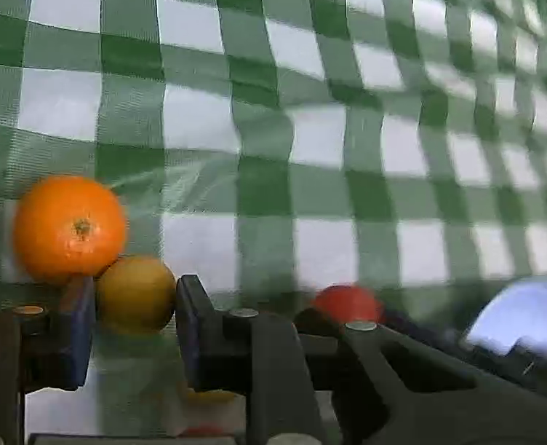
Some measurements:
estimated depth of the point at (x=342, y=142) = 0.267 metres
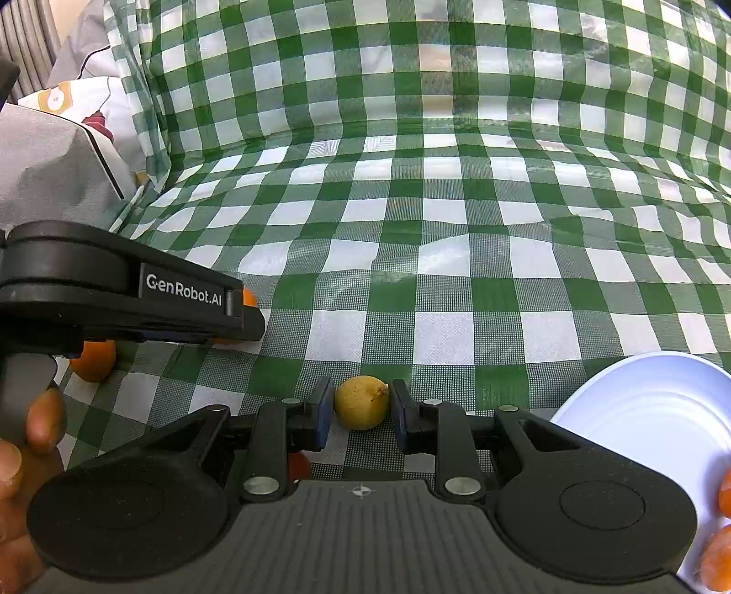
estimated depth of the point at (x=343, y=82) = 0.308 metres
